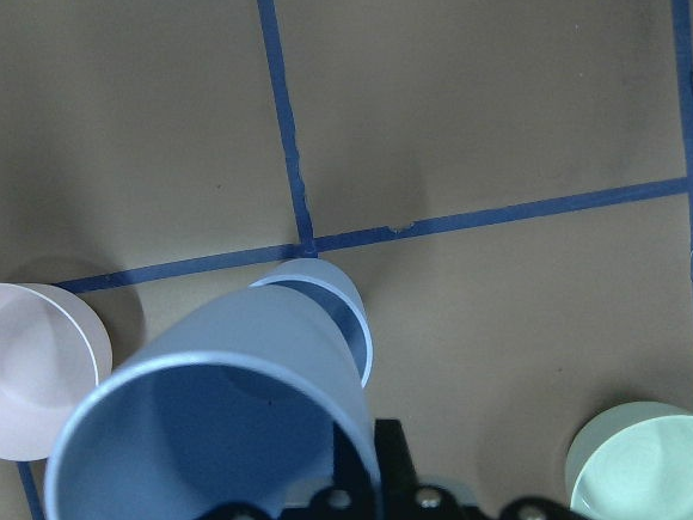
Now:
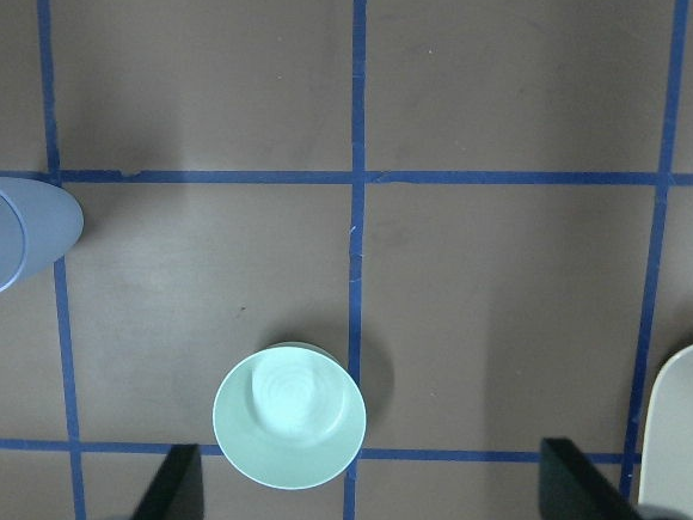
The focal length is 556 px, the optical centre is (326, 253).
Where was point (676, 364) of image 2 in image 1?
out of view
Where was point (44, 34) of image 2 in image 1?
[279, 77]
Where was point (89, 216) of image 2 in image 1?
[360, 289]
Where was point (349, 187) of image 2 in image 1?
[685, 196]
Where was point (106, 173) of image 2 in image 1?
[372, 233]
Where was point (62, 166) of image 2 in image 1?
[317, 233]
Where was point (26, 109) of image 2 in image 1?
[266, 172]
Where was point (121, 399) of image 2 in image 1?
hidden
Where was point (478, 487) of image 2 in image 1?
out of view
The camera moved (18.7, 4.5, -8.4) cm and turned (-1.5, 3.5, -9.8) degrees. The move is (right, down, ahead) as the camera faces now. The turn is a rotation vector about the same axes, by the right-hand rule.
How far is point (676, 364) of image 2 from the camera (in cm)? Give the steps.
Match in image 1: out of view, so can't triangulate
Depth: about 44.3 cm
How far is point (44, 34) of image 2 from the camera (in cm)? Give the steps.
Match in image 1: (279, 77)
Lens distortion: small
Without the rotation = (279, 77) rotated by (1.5, -3.5, 9.8) degrees = (277, 51)
Parallax in x = 277 - 44 = 233 px
Pixels from centre = 277 - 326 = -49 px
Depth = (focal length * move right - pixels from centre * move ahead) / parallax = (556 * 18.7 - (-49) * (-8.4)) / 233 = (10397.2 - 411.6) / 233 = 9985.6 / 233 = 42.9 cm
